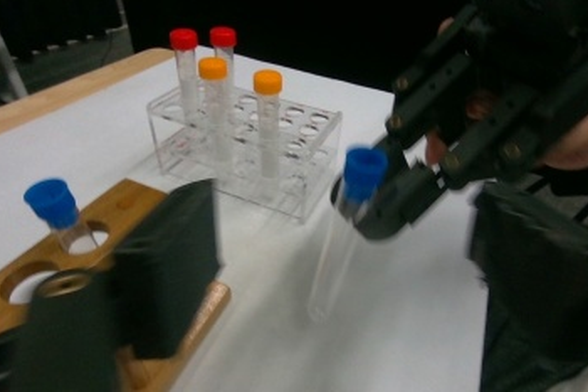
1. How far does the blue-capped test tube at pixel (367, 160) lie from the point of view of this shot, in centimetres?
14.4
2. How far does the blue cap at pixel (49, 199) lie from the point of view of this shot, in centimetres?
15.2
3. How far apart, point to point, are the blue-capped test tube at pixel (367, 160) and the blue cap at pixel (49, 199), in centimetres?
13.3
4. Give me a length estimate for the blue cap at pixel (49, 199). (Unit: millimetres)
21
